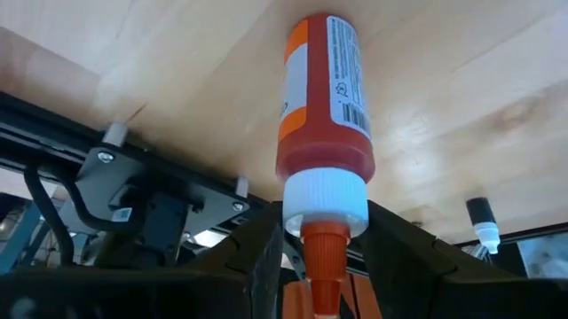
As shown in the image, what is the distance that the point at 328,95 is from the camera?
10.0cm

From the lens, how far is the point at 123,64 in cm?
15.0

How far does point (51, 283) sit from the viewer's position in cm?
3.5

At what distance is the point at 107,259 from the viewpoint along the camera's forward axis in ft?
0.638

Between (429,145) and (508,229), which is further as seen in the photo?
(508,229)

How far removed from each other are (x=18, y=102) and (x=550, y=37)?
0.956ft

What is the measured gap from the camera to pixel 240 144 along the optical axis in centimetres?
20.5

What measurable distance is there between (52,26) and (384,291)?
178mm

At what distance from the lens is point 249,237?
0.074 metres

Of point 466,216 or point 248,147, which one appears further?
point 466,216

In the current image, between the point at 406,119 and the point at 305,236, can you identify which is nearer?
the point at 305,236

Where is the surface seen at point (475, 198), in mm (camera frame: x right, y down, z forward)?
(178, 35, 268)

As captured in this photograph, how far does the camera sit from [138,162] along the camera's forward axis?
19.4 centimetres

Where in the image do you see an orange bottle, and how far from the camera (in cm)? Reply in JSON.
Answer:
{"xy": [321, 97], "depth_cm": 10.0}

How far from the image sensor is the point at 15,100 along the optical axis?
171 mm

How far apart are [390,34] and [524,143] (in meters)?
0.142

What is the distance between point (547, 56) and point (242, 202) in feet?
0.696

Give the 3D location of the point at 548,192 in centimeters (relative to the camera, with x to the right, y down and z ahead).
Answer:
(23.7, 2.8, 25.7)
